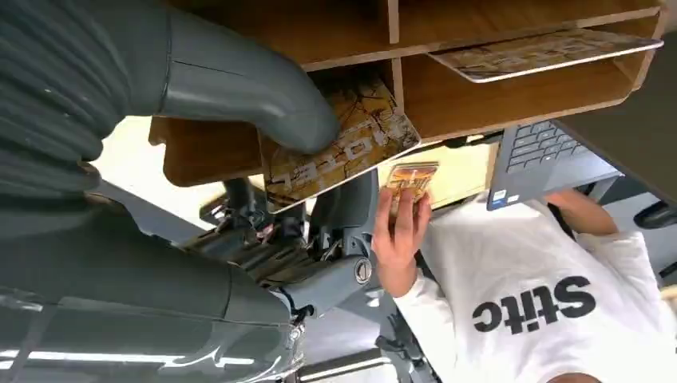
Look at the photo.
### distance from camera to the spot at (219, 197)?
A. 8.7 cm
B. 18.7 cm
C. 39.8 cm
C.

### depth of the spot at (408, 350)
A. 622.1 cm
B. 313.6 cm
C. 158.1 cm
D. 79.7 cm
C.

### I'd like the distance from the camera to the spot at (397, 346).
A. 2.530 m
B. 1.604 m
B.

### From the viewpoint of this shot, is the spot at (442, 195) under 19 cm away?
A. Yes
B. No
B.

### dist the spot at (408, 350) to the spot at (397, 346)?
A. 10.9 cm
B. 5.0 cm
B.

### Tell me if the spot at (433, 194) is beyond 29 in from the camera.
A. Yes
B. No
B.

